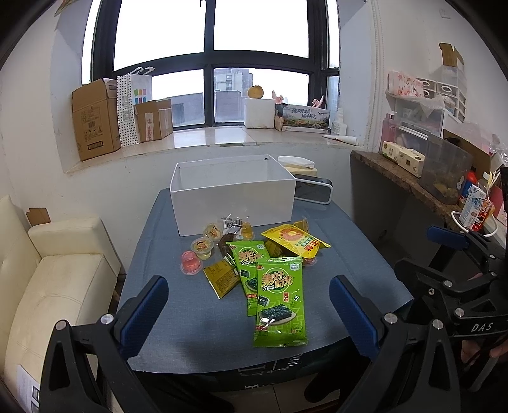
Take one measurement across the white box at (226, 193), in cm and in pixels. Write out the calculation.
True size ≈ 27.9 cm
Edges: (171, 200), (295, 186)
Apparent size = sqrt((295 - 171)^2 + (200 - 186)^2) = 125 px
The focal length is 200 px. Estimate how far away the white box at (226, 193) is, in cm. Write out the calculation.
Depth = focal length * true size / apparent size = 200 * 27.9 / 125 = 44.6 cm
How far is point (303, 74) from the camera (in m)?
1.04
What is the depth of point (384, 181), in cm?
94.5
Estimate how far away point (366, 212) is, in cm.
104.7
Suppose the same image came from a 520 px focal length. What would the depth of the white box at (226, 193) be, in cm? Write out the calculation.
Depth = focal length * true size / apparent size = 520 * 27.9 / 125 = 116.1 cm
